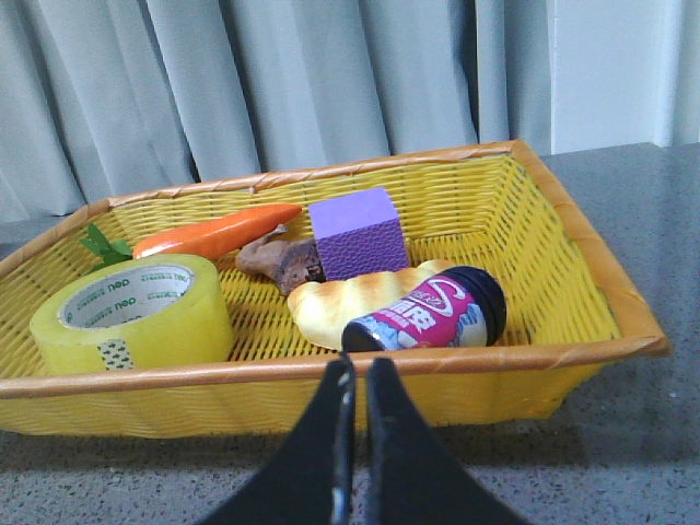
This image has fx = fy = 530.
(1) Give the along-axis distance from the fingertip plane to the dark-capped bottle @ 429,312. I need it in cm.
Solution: 14 centimeters
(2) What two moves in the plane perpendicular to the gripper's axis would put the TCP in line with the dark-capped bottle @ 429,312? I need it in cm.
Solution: Right by 4 centimeters and down by 5 centimeters
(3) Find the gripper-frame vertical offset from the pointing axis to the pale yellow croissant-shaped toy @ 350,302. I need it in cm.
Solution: Down by 7 centimeters
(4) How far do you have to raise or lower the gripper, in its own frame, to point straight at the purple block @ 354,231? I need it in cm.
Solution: Down by 4 centimeters
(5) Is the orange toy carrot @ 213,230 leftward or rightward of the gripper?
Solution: Left
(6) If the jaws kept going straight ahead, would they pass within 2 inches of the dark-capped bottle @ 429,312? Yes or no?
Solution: No
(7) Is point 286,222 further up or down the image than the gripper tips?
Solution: Up
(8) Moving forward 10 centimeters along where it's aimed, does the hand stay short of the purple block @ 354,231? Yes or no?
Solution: Yes
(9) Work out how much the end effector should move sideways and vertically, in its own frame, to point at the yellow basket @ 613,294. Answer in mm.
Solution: Right by 108 millimeters and down by 24 millimeters
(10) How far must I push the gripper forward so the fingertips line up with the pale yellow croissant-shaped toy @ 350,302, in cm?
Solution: 18 centimeters
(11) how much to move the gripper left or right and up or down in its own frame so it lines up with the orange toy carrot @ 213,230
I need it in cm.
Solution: Left by 11 centimeters and down by 7 centimeters
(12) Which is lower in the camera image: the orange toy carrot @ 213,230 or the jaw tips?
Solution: The jaw tips
